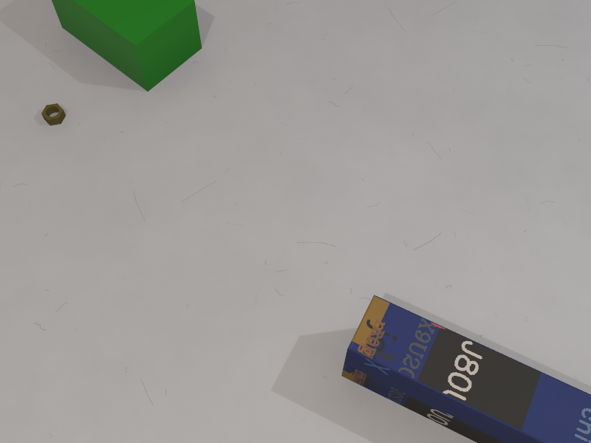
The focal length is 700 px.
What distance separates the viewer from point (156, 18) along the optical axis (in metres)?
0.47

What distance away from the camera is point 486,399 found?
0.34 meters

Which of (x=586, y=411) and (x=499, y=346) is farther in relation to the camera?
(x=499, y=346)

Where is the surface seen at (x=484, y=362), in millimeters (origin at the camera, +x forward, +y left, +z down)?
(353, -95, 71)

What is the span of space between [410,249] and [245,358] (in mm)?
122

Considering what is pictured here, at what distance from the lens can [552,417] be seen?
1.116ft

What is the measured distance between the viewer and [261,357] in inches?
15.87

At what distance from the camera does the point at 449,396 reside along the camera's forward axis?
34.5cm

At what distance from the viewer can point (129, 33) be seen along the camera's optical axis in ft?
1.51

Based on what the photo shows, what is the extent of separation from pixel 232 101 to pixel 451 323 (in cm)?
21.3

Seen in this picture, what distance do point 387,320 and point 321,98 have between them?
192 millimetres

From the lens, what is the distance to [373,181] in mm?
462

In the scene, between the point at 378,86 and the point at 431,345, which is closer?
the point at 431,345

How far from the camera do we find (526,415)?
0.34m

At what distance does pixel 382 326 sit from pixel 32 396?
0.20 metres

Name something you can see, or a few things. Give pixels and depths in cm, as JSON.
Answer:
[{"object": "nut", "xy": [52, 110], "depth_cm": 48.4}]

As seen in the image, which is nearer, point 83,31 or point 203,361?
point 203,361

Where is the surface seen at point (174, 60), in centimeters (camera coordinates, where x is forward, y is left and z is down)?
(49.9, 8.6, -11.4)
